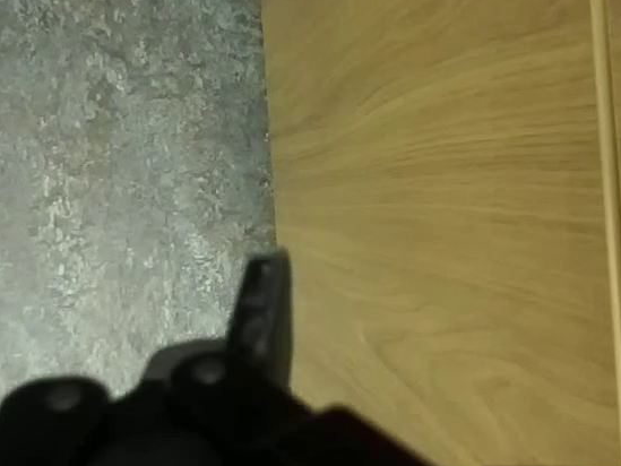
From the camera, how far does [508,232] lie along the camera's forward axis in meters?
0.299

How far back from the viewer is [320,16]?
557 millimetres

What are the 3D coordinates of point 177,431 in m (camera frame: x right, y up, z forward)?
(-0.018, -0.027, 0.115)

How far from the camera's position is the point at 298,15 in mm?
621

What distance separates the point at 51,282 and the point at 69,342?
6.3 cm

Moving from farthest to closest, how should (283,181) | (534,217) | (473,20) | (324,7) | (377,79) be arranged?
(283,181) → (324,7) → (377,79) → (473,20) → (534,217)

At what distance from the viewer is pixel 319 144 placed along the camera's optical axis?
0.585 metres

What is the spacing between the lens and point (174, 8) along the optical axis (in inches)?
34.15

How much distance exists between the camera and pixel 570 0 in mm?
245

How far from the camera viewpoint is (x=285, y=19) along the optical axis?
26.36 inches

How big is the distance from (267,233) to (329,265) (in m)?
0.314

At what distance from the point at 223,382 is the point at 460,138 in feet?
0.792

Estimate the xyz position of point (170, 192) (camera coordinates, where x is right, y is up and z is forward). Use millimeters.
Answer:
(-145, 43, 869)

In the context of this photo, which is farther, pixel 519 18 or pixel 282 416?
pixel 519 18

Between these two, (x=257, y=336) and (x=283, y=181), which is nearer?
(x=257, y=336)

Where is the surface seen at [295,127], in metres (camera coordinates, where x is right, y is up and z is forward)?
(-0.012, 0.085, 0.662)

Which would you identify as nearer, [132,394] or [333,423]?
[333,423]

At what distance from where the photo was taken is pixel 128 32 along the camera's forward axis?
33.79 inches

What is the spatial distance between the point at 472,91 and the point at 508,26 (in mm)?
39

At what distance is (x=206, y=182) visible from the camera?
2.874ft

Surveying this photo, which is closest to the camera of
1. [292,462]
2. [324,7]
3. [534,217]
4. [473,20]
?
[292,462]

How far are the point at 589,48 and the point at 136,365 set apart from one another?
70.4cm

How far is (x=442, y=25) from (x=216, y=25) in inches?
22.24
